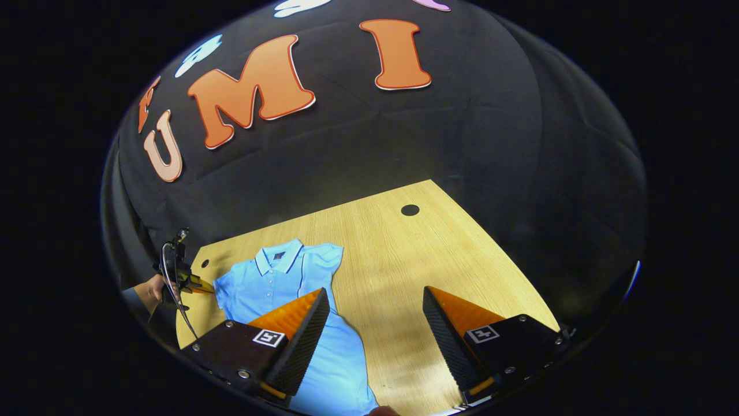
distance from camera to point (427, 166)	564 millimetres
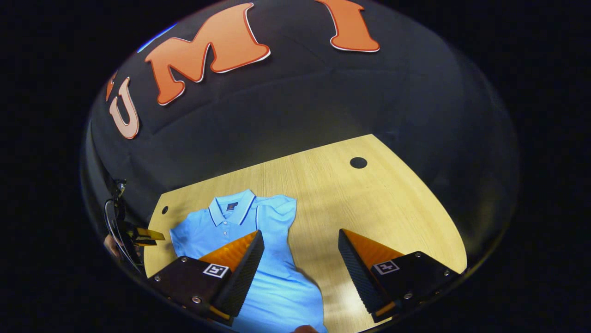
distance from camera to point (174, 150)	392 millimetres
